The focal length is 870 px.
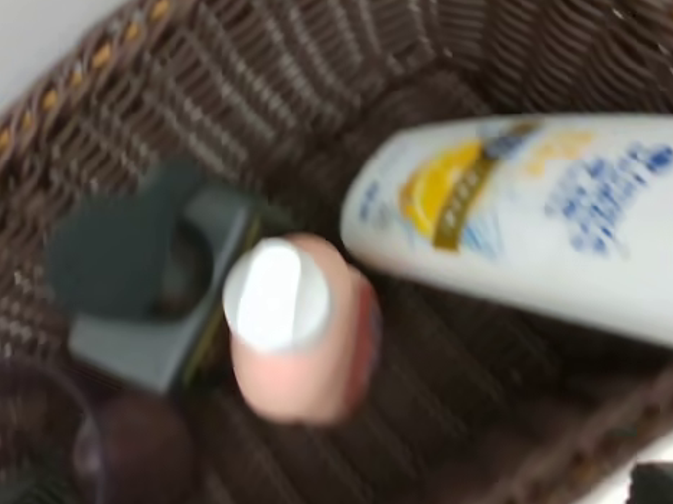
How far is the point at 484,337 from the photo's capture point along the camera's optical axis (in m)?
0.334

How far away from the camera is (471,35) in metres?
0.339

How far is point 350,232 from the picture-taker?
300 mm

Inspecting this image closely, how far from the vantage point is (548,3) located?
0.962ft

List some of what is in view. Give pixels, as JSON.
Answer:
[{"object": "dark green pump bottle", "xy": [149, 291]}]

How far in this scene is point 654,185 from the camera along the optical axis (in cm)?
22.0

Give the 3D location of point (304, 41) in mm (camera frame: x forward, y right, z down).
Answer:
(333, -12, -80)

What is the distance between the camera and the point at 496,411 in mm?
328

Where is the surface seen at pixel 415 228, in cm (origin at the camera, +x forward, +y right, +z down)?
(27.1, 2.4, -0.7)

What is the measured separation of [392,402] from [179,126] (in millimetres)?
133

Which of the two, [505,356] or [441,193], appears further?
[505,356]

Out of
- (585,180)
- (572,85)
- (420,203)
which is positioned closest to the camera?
(585,180)

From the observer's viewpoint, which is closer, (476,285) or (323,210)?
(476,285)

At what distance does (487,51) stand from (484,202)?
10.8 cm

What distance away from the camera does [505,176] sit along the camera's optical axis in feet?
0.820

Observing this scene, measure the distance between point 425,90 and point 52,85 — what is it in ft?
0.477

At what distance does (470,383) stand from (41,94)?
0.186 m

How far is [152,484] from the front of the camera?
0.325 metres
